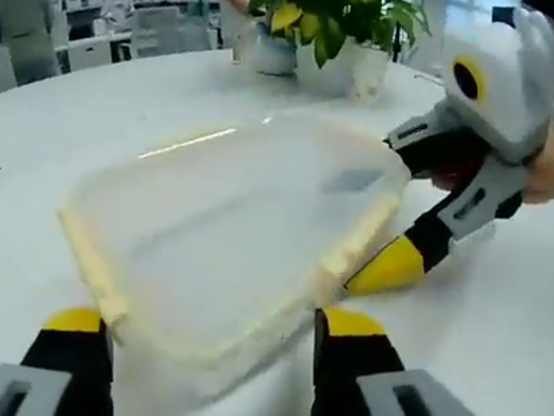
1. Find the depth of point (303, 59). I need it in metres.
0.535 metres
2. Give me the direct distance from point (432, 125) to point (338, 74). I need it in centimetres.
36.7 centimetres
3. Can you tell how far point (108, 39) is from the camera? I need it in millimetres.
1986 millimetres
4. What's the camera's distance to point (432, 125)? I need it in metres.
0.188 metres
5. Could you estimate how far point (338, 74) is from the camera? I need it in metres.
0.500 metres
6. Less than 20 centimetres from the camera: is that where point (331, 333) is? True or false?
true
